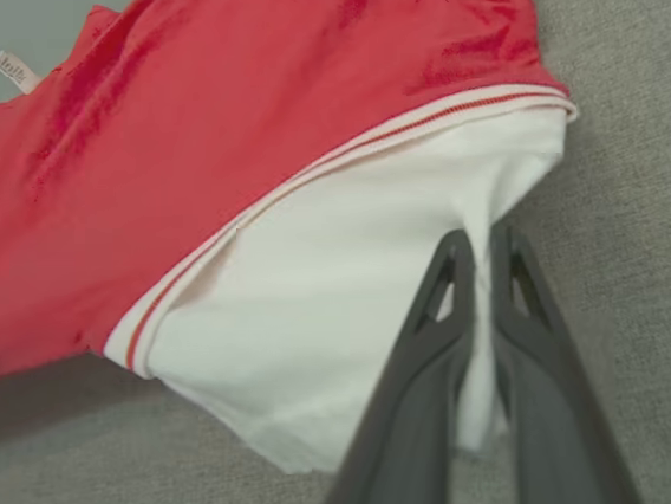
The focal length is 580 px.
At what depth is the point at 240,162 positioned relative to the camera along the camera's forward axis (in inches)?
9.88

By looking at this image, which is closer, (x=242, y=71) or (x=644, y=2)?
(x=644, y=2)

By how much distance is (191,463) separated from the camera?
0.24 metres

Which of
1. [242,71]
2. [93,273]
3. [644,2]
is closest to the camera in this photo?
[644,2]

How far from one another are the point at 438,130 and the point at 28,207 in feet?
0.93

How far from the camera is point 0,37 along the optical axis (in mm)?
959

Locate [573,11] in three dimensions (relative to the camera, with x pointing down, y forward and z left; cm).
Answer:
(-8.9, 19.9, -8.8)

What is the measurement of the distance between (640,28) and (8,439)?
335mm

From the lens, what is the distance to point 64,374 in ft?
1.00

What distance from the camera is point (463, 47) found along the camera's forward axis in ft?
0.67

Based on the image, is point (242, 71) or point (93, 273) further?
point (242, 71)

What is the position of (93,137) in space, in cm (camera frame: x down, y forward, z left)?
(-6.5, 36.3, 13.4)

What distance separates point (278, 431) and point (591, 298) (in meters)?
0.09

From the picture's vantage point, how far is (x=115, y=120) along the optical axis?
0.36 metres

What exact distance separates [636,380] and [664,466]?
0.072 ft

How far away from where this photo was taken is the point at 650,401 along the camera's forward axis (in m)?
0.14

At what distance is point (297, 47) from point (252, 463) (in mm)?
168

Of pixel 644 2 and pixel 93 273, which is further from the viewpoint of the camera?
pixel 93 273

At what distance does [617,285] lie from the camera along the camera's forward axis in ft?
0.52

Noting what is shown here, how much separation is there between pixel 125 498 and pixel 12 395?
110mm

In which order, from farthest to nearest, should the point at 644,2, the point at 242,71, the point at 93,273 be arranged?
the point at 242,71
the point at 93,273
the point at 644,2

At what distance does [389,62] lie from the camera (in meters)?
0.23

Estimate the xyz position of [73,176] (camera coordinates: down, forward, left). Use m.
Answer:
(-0.042, 0.354, 0.140)
